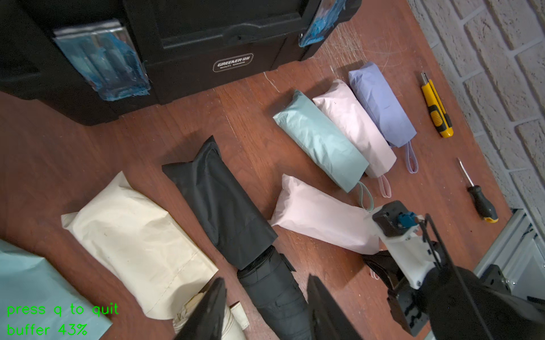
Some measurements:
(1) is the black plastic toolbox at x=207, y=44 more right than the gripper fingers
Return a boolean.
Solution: false
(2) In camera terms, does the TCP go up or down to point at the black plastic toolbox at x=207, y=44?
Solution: up
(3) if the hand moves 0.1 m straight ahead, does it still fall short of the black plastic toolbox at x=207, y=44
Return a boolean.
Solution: true
